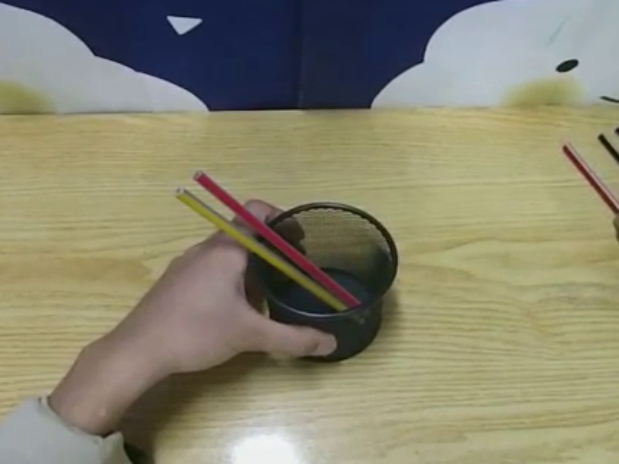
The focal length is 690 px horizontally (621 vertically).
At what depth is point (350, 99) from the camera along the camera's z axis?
23.75 inches

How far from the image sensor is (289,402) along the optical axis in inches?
18.51

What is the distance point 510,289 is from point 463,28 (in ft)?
0.732

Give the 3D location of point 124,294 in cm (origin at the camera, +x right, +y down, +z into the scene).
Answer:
(-13.6, 5.2, 51.3)

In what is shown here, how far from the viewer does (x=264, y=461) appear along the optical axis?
1.473ft

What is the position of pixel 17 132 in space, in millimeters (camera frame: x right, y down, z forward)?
(-255, -97, 609)

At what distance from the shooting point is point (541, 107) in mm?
619

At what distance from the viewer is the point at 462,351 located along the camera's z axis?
0.488 meters

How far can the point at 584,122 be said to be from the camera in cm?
59.9

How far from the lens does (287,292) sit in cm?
47.1

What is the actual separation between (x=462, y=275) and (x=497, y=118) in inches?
6.96

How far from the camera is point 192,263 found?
42.1cm

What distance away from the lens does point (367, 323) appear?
1.612 feet

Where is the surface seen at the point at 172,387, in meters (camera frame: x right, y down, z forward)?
(-0.094, 0.119, 0.478)
